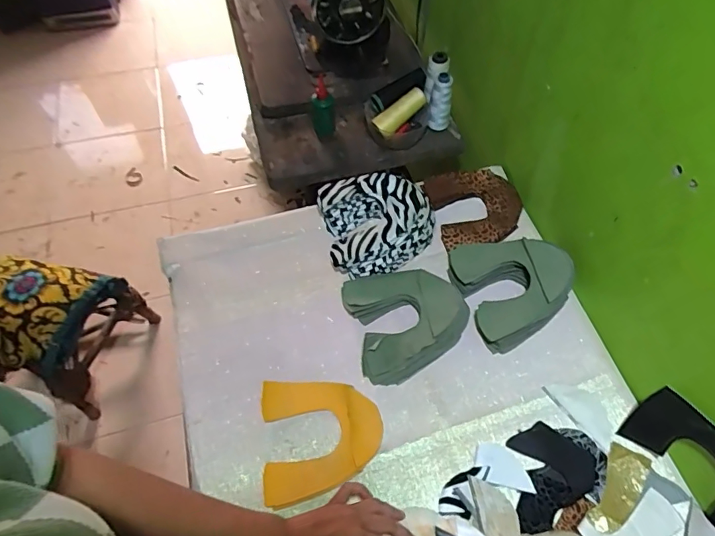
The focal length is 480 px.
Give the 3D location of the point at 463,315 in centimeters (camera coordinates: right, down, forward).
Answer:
(15.8, 7.1, 70.4)

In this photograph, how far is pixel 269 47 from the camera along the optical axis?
41.77 inches

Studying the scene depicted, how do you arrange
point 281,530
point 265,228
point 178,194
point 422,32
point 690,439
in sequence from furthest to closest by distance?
1. point 178,194
2. point 422,32
3. point 265,228
4. point 690,439
5. point 281,530

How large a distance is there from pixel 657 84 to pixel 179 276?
0.68m

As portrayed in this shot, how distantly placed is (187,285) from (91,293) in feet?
1.86

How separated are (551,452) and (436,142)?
0.60m

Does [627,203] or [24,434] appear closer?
[24,434]

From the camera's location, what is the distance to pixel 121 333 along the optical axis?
151.2 cm

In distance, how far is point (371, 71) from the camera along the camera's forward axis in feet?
3.49

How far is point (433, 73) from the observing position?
91.0 centimetres

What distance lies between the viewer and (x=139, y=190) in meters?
1.80

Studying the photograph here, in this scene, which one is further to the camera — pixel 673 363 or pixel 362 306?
pixel 362 306

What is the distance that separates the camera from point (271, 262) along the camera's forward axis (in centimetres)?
78.5

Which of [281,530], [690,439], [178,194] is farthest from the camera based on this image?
[178,194]

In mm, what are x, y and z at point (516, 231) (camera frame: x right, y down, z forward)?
(273, -63, 803)

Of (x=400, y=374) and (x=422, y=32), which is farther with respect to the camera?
(x=422, y=32)

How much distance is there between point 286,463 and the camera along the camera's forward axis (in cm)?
61.5

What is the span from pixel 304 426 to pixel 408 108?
1.964ft

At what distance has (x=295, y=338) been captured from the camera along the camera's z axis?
72.3 cm

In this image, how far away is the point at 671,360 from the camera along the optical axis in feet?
1.82

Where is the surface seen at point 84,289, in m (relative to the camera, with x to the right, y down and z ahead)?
(-0.635, 0.050, 1.185)

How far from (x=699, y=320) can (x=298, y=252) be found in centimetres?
56.2

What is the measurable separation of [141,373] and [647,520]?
133.7cm
